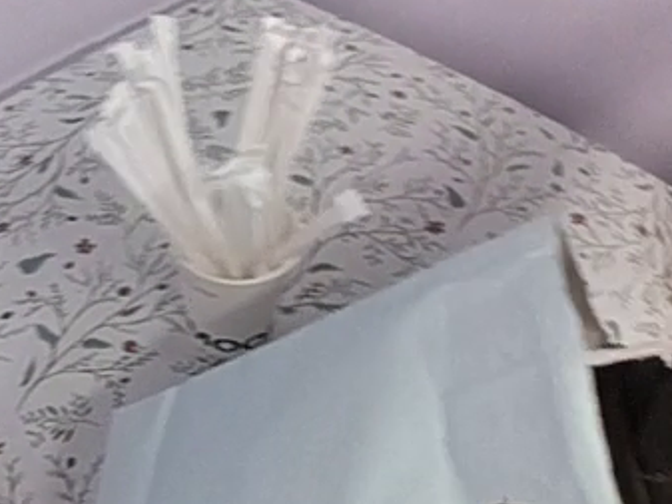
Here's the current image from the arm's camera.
Query: Between the point at (x=42, y=259) and the point at (x=503, y=465), which is further from where the shot was taken?
Result: In this photo, of the point at (x=503, y=465) and the point at (x=42, y=259), the more distant one is the point at (x=42, y=259).
Query: Between the point at (x=170, y=84) and the point at (x=627, y=425), which is further from where the shot was taken?
Result: In this photo, of the point at (x=627, y=425) and the point at (x=170, y=84), the more distant one is the point at (x=170, y=84).
Query: Between the point at (x=116, y=214) and the point at (x=234, y=405), which is further from where the shot was taken?
Result: In this photo, of the point at (x=234, y=405) and the point at (x=116, y=214), the more distant one is the point at (x=116, y=214).
Query: How far back from the lens is the point at (x=300, y=487)?
Result: In camera coordinates, the point at (x=300, y=487) has a depth of 26.8 cm.
Query: Measure the point at (x=300, y=487) to the point at (x=42, y=259), straight line.
Result: The direct distance between the point at (x=300, y=487) and the point at (x=42, y=259) works out to 35.9 cm.
